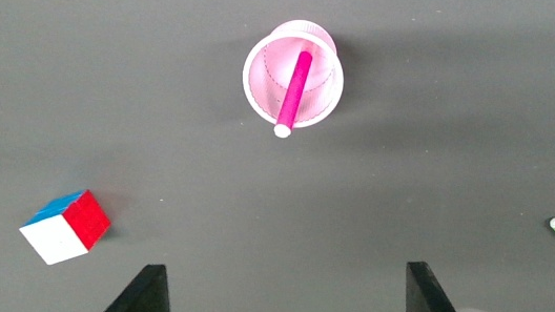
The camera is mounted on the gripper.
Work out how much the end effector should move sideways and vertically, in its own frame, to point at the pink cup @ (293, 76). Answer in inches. 0.4 inches to the left; 3.9 inches up
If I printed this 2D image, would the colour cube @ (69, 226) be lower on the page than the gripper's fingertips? No
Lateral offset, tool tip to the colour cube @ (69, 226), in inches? 11.2 inches to the left
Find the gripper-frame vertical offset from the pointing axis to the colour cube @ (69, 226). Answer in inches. 3.0 inches down
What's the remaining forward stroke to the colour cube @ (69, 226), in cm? Roughly 31.8 centimetres
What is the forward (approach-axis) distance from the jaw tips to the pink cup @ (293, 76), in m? Roughly 0.242 metres
